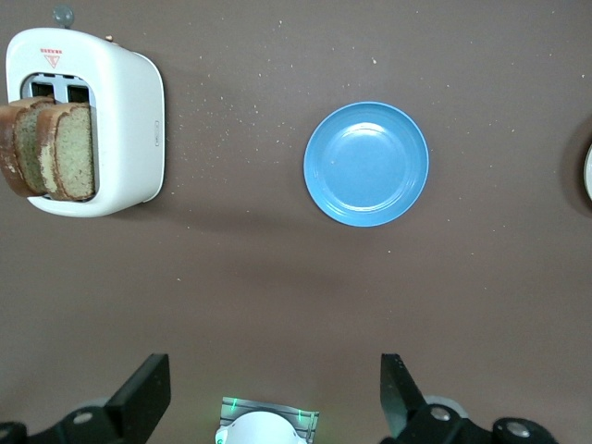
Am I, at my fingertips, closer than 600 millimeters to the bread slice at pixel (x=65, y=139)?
yes
